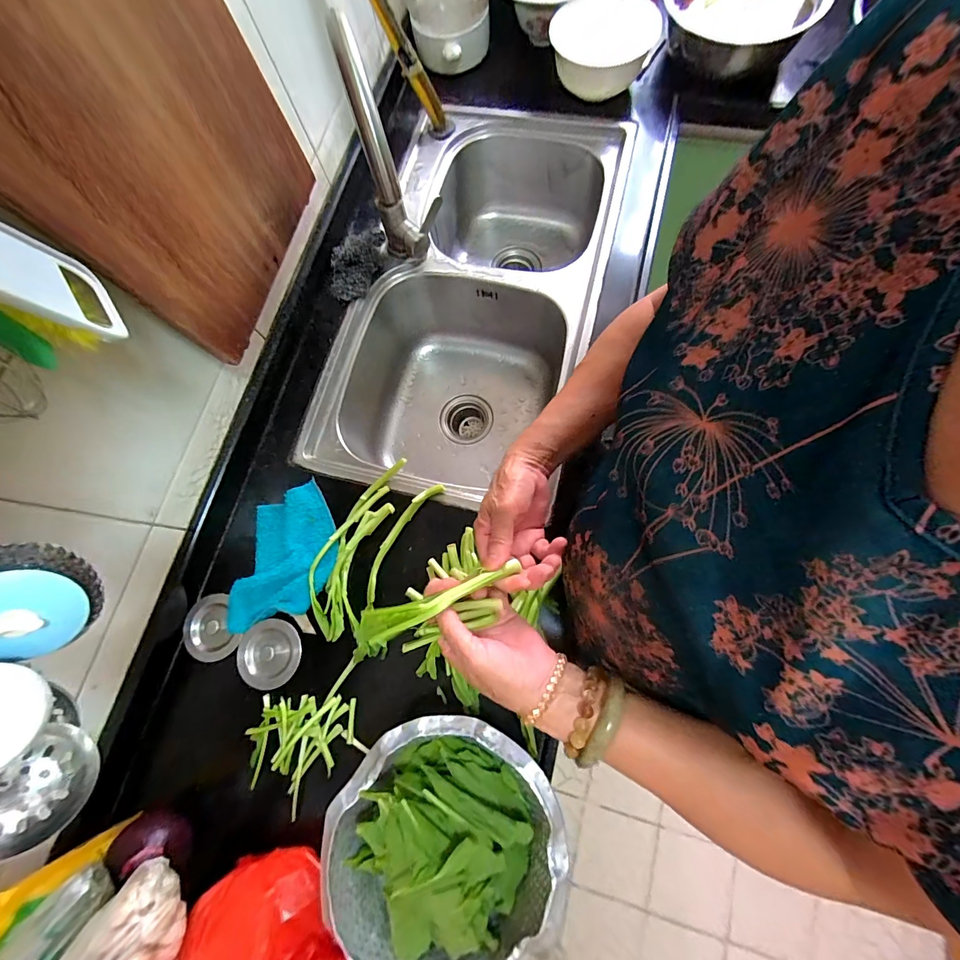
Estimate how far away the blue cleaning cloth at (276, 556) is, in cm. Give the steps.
Edges: (313, 480), (231, 633)
Actual size ≈ 24.6 cm
Apparent size = √((313 - 231)² + (633 - 480)²) = 174 px
Focal length ≈ 410 px
Distance = focal length × actual size / apparent size = 410 × 24.6 / 174 = 58.0 cm
